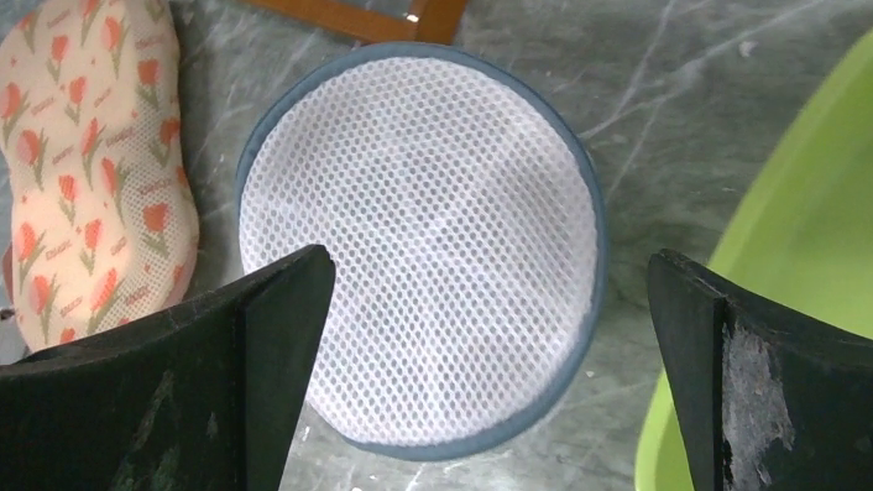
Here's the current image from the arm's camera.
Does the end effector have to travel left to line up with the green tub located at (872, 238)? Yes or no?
no
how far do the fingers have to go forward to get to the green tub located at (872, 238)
0.073 meters
